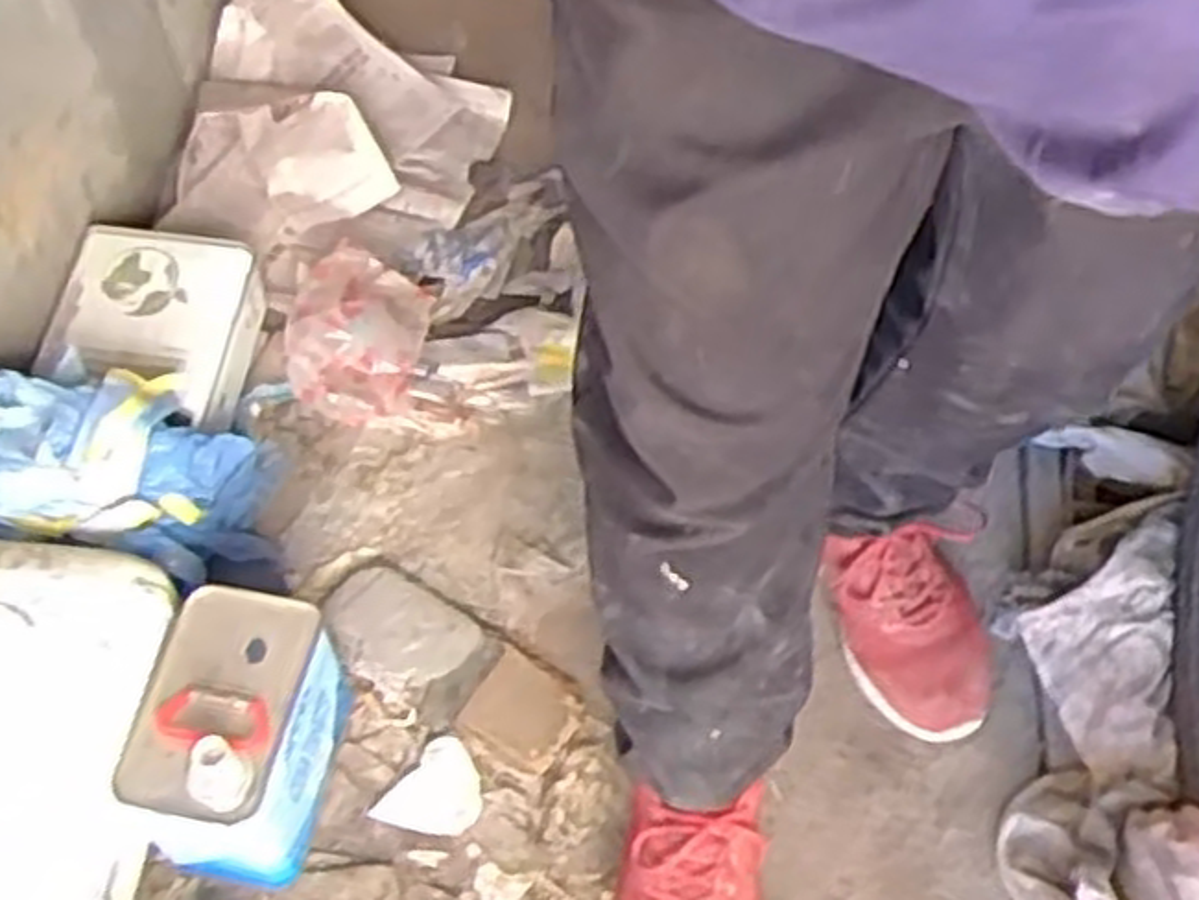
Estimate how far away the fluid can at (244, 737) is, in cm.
96.9
